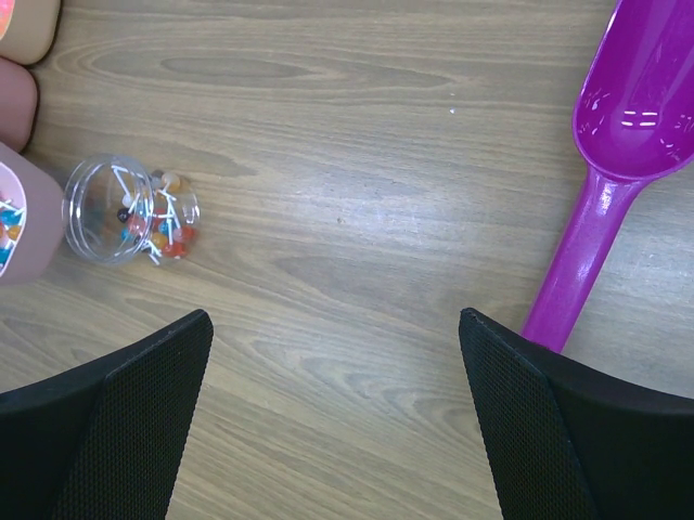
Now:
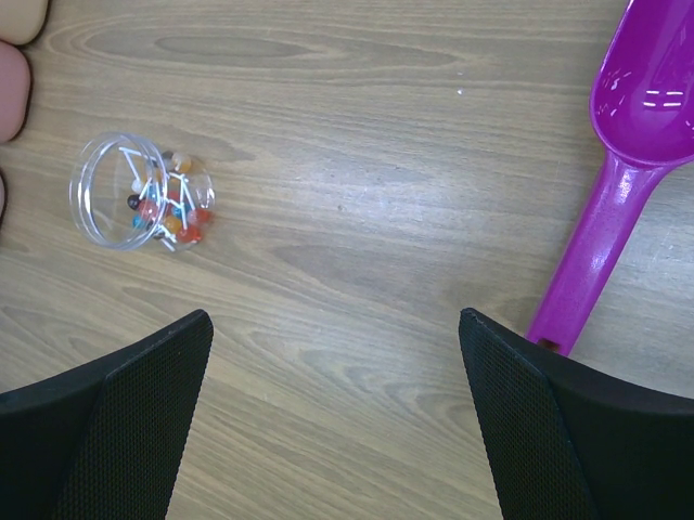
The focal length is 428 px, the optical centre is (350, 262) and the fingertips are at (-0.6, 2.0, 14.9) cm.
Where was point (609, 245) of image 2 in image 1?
[593, 254]
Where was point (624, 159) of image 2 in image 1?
[604, 174]
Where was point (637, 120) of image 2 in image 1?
[616, 138]
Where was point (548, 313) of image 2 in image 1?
[538, 319]
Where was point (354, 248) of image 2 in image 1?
[352, 259]
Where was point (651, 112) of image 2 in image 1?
[628, 130]
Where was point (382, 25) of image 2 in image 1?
[378, 49]
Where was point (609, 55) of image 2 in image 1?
[590, 78]
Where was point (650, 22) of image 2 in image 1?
[625, 47]
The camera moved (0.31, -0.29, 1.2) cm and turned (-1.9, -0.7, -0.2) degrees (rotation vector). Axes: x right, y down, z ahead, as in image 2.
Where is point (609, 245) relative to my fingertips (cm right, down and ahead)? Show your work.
In image 1: (593, 254)
Lens distortion: small
With the camera's turn undone = (593, 254) rotated by (1.9, 0.7, 0.2) degrees = (600, 241)
Shift in x = 600 − 609 = -9 px, too small to triangulate
Depth ≈ 19.4 cm
Right of the camera ≈ 11.9 cm
Down from the camera ≈ -0.8 cm
From the fingertips = (right, down, depth) − fingertips = (11.9, -0.8, 19.4) − (-0.6, 2.0, 14.9) = (12.5, -2.8, 4.5) cm
Between the fingers? no
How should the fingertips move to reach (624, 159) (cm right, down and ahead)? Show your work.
In image 1: (604, 174)
Lens distortion: small, but the point shifts too little to triangulate reliably
Depth ≈ 18.2 cm
Right of the camera = (x − centre x) × depth ÷ focal length = (624 − 350) × 18.2 ÷ 428 = 11.7 cm
Down from the camera = (y − centre y) × depth ÷ focal length = (159 − 262) × 18.2 ÷ 428 = -4.4 cm
From the fingertips = (right, down, depth) − fingertips = (11.7, -4.4, 18.2) − (-0.6, 2.0, 14.9) = (12.3, -6.4, 3.3) cm
Between the fingers? no
